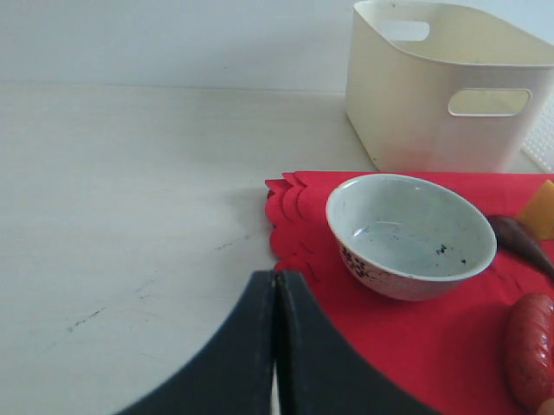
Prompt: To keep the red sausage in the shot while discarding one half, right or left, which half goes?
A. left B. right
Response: A. left

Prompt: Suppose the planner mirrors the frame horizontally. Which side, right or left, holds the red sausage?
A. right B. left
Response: B. left

